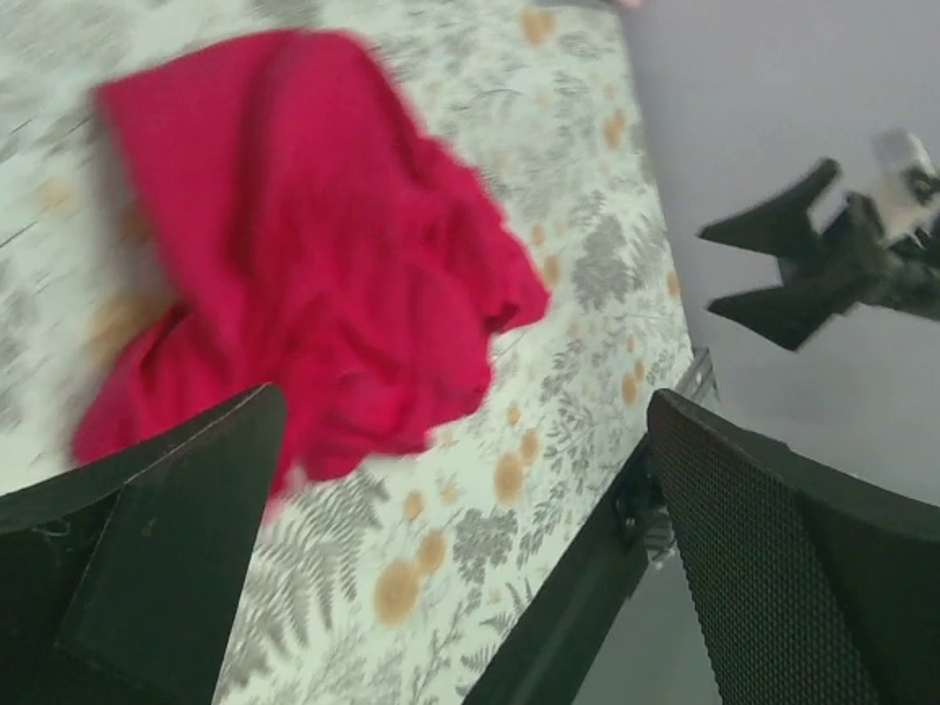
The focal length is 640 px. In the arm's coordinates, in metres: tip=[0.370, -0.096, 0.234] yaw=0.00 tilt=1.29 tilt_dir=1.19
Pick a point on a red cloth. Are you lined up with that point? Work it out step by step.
Red cloth: at (346, 268)
Going straight down, the gripper lands at: (78, 427)
Offset right in the picture ~ 0.106 m
Offset up in the picture ~ 0.091 m
Picture right, in the arm's axes = (cos(yaw), sin(yaw)) = (cos(0.00), sin(0.00)) = (1.000, 0.000)
Picture up, in the arm's axes = (-sin(yaw), cos(yaw)) = (0.000, 1.000)
Move = offset right * picture right + offset up * picture up = 0.106 * (1.000, 0.000) + 0.091 * (0.000, 1.000) = (0.106, 0.091) m
Target = tip + move = (0.370, -0.096) + (0.106, 0.091) = (0.476, -0.005) m
Distance to move = sqrt(0.106**2 + 0.091**2) = 0.140 m
Lined up (within 0.02 m)? 0.140 >= 0.02, so no
